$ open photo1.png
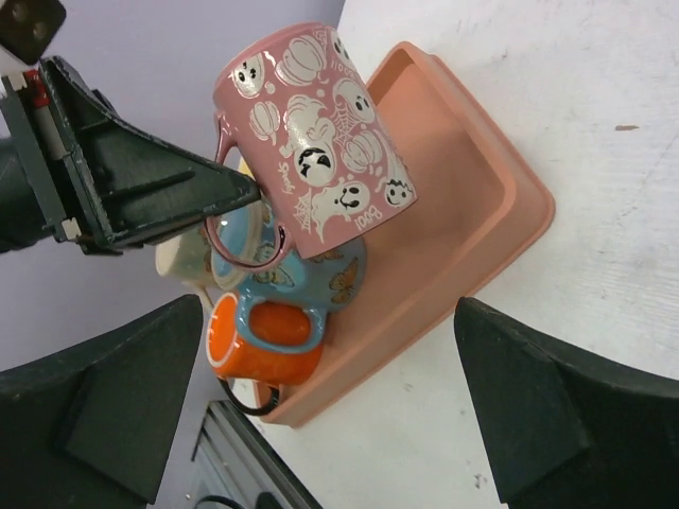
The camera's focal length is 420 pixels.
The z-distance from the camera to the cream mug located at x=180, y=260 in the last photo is 0.388 m.
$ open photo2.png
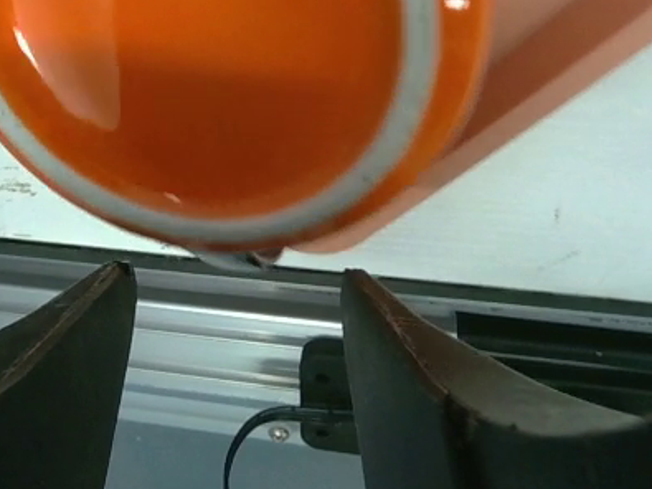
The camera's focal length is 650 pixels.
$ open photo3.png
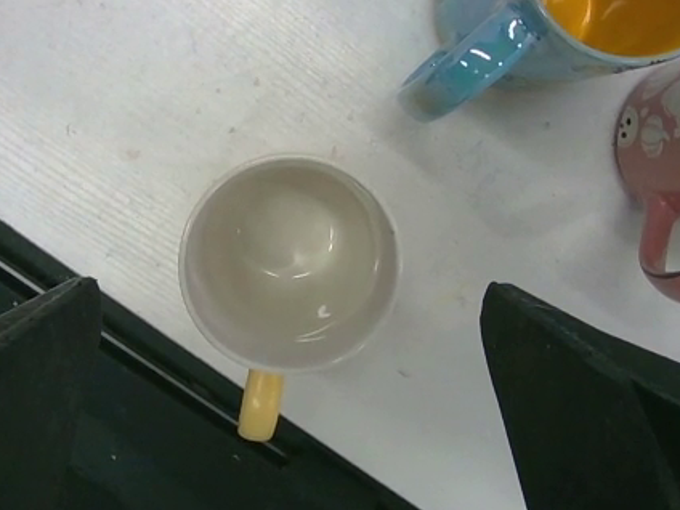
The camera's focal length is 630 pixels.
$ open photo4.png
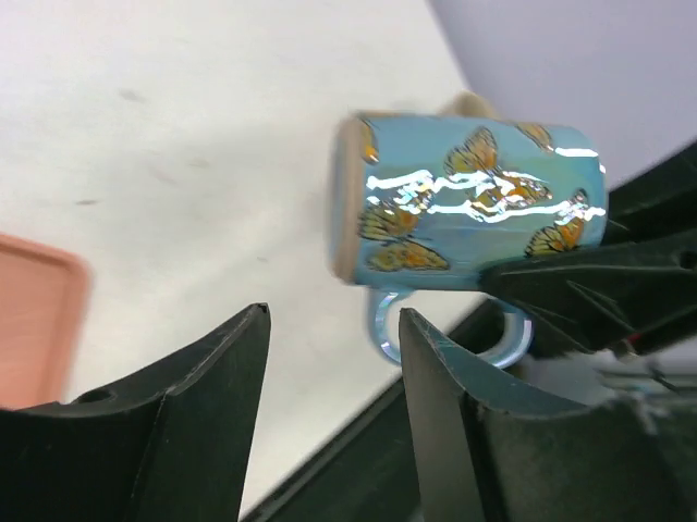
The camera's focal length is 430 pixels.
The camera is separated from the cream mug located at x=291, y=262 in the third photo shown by 0.327 m.
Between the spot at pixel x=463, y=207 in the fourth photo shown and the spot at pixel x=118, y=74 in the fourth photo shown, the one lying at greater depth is the spot at pixel x=118, y=74 in the fourth photo shown.
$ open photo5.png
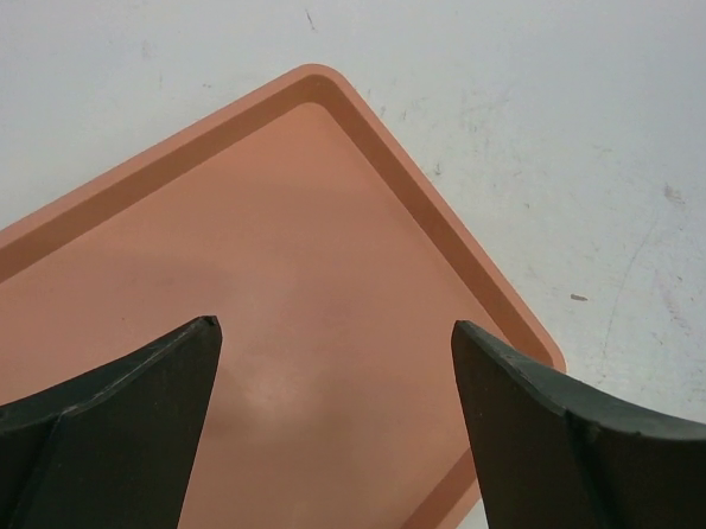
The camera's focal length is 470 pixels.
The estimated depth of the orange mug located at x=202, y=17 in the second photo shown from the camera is 0.084 m.
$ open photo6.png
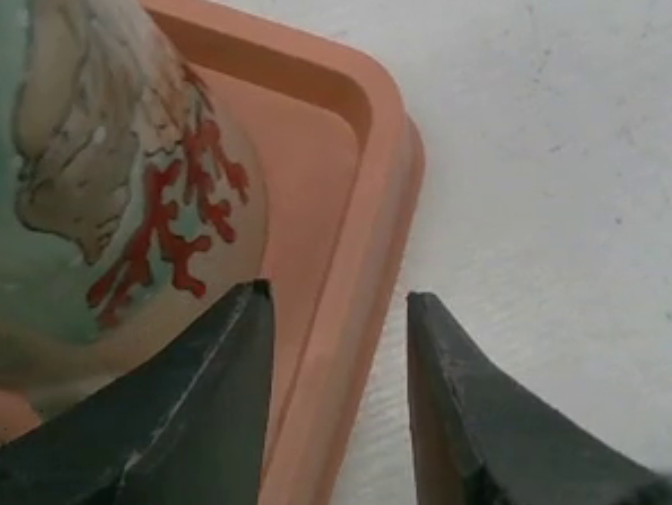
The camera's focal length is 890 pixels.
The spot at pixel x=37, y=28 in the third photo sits 0.294 m from the camera.
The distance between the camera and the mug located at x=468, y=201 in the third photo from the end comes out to 0.178 m.
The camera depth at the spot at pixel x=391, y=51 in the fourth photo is 0.713 m.
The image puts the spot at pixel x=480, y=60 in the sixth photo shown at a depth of 0.255 m.
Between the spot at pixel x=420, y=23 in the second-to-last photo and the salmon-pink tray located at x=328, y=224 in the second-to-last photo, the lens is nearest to the salmon-pink tray located at x=328, y=224 in the second-to-last photo.
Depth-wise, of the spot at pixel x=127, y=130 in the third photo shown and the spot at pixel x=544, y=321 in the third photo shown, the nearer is the spot at pixel x=544, y=321 in the third photo shown.
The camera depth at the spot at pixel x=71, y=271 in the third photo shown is 0.318 m.
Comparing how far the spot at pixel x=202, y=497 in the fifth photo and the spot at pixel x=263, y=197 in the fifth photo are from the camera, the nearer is the spot at pixel x=202, y=497 in the fifth photo.
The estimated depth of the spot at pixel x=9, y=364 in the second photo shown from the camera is 0.086 m.
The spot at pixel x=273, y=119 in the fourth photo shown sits 0.547 m from the camera.
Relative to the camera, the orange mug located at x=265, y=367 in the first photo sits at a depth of 0.370 m.
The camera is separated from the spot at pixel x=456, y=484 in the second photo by 0.063 m.
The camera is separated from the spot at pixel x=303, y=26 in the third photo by 0.307 m.
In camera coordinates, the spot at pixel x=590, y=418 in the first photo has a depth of 0.072 m.
